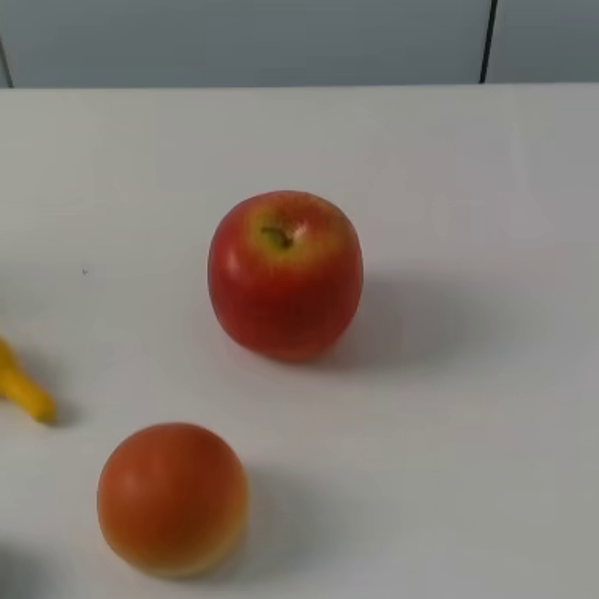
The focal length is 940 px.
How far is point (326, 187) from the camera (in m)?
0.584
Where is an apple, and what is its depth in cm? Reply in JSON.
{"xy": [284, 258], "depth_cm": 44.6}
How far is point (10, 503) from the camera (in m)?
0.436
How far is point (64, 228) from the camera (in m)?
0.566
